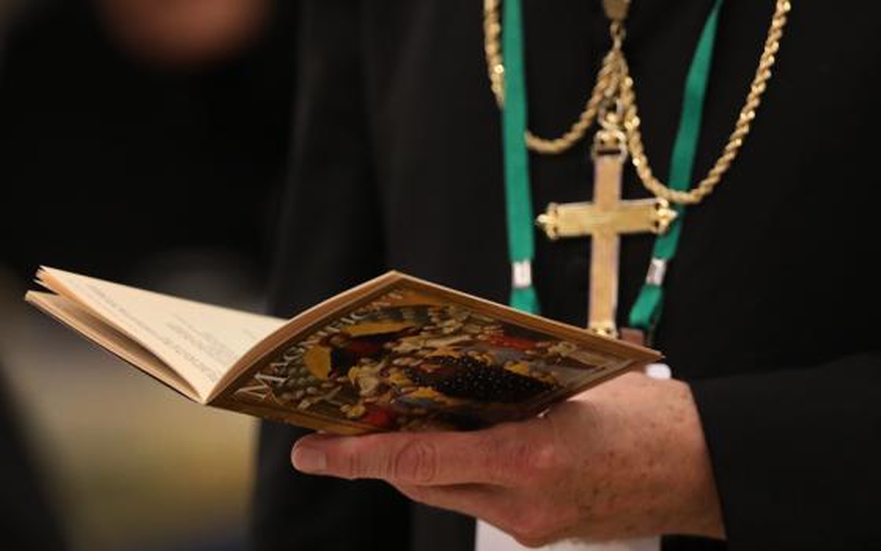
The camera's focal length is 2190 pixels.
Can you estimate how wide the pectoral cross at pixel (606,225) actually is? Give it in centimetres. 6.0 cm.
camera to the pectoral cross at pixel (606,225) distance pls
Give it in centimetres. 103.2 cm.
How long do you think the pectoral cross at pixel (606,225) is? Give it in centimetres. 9.6 cm.
